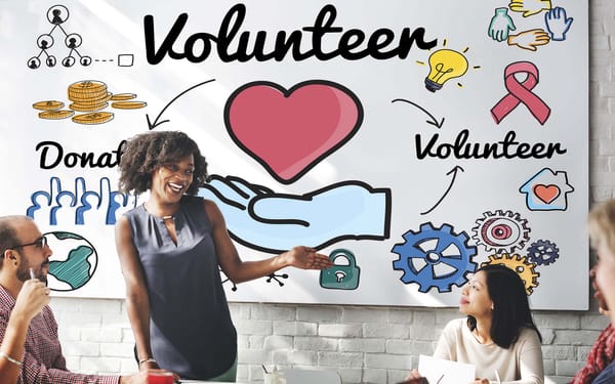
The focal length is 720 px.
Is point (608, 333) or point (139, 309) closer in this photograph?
point (608, 333)

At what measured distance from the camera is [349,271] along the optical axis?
3369mm

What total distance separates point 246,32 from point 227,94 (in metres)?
0.32

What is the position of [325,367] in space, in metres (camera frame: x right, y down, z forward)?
(0.09, 0.83, 3.40)

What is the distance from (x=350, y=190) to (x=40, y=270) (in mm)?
1497

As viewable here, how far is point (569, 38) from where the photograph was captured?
10.8 ft

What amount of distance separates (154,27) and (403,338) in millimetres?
1947

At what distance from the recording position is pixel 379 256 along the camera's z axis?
3.35 metres

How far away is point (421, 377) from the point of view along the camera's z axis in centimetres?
310

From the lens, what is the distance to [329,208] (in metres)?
3.40

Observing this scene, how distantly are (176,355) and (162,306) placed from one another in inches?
9.5

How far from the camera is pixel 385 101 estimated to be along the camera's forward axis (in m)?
3.39

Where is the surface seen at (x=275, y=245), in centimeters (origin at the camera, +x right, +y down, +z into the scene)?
(-15, 26, 343)

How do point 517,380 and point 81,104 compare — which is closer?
point 517,380

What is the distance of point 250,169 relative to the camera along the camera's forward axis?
3.47 meters

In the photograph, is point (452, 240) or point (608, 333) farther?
point (452, 240)

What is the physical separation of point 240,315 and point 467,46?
5.51ft

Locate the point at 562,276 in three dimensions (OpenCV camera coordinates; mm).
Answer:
(1147, 383, 3223)

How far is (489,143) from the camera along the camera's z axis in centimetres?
332

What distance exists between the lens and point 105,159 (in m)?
3.57

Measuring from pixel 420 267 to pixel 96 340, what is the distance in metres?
1.64
